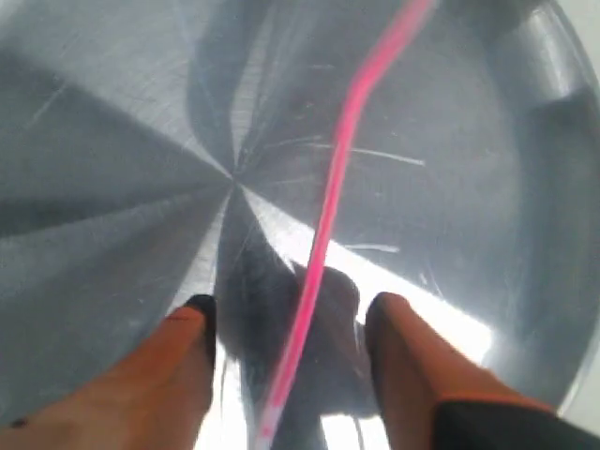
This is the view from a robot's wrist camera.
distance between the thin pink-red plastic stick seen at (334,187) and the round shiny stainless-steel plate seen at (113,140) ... 0.077 m.
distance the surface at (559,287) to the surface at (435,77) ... 0.083 m.
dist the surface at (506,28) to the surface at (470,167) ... 0.051 m.
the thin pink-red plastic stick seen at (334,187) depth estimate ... 0.163 m.
